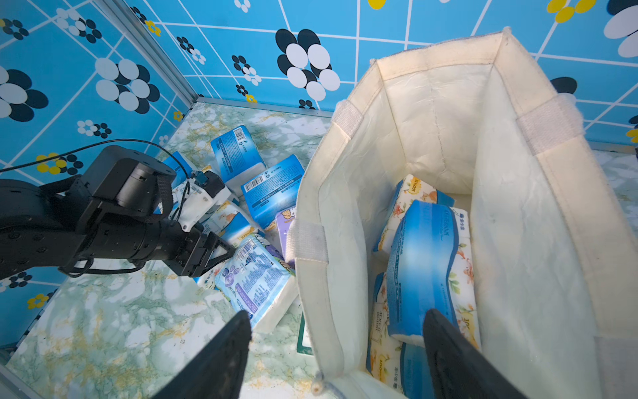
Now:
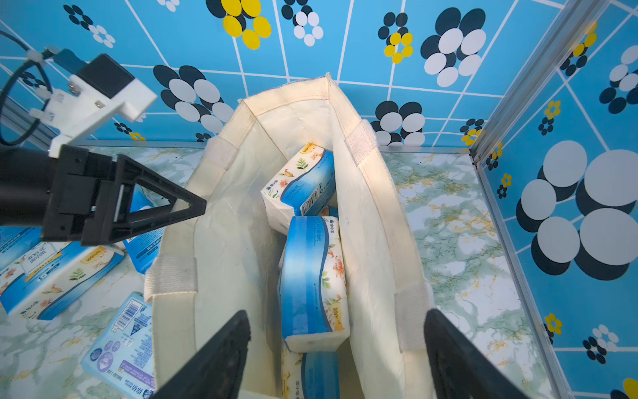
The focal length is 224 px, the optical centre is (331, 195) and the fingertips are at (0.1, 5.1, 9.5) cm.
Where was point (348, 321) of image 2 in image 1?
[479, 338]
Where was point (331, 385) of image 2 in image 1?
[428, 381]
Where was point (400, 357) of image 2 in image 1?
out of view
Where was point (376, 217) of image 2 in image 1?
[558, 226]
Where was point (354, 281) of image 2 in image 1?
[488, 292]
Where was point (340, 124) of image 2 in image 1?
[509, 97]
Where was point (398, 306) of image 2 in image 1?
[606, 356]
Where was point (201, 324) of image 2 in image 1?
[333, 298]
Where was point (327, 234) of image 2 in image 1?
[456, 229]
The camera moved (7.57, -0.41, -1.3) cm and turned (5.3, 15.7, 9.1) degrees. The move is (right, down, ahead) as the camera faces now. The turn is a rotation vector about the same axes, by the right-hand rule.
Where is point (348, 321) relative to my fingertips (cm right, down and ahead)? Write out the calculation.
Match in image 1: (479, 338)
Lens distortion: small
Corrected for the turn = (479, 338) rotated by (-5.3, -15.7, -9.1) degrees = (428, 327)
Parallax in x = 428 - 348 = 80 px
Pixels from centre = 428 - 331 = 97 px
Depth = (focal length * move right - pixels from centre * move ahead) / parallax = (224 * 7.57 - 97 * (-1.3)) / 80 = (1695.68 - (-126.1)) / 80 = 1821.78 / 80 = 22.8 cm
Right of the camera: about 1.7 cm
Down from the camera: about 12.0 cm
From the fingertips = (right, down, depth) - fingertips = (1.7, 12.0, 22.8) - (0.1, 5.1, 9.5) = (1.6, 6.9, 13.3) cm
Would closing now pinch that exact spot? no
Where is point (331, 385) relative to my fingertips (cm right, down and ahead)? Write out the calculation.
Match in image 1: (428, 381)
Lens distortion: small
Corrected for the turn = (428, 381) rotated by (-5.3, -15.7, -9.1) degrees = (395, 385)
Parallax in x = 395 - 331 = 64 px
Pixels from centre = 395 - 331 = 64 px
Depth = (focal length * move right - pixels from centre * move ahead) / parallax = (224 * 7.57 - 64 * (-1.3)) / 64 = (1695.68 - (-83.2)) / 64 = 1778.88 / 64 = 27.8 cm
Right of the camera: about -0.1 cm
Down from the camera: about 22.1 cm
From the fingertips = (right, down, depth) - fingertips = (-0.1, 22.1, 27.8) - (0.1, 5.1, 9.5) = (-0.2, 17.0, 18.3) cm
Would closing now pinch that exact spot? no
